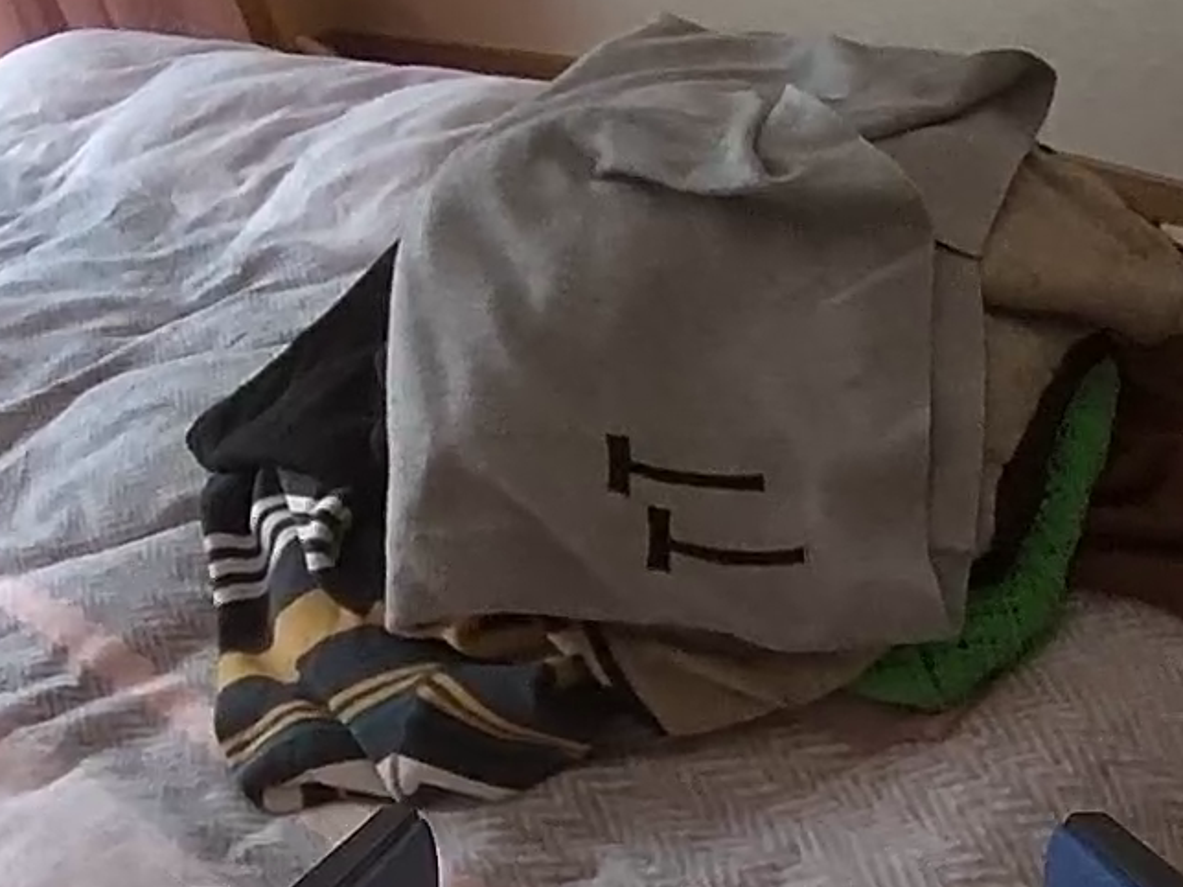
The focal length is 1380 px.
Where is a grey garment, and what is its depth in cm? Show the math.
Location: (689, 304)
Endpoints: (393, 311), (983, 365)
Apparent size = sqrt((983 - 393)**2 + (365 - 311)**2) = 592 px
True size ~ 23.3 cm
Depth = focal length * true size / apparent size = 1380 * 23.3 / 592 = 54.3 cm
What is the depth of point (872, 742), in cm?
50.8
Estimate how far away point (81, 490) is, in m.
0.72
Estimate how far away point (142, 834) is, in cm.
54.2
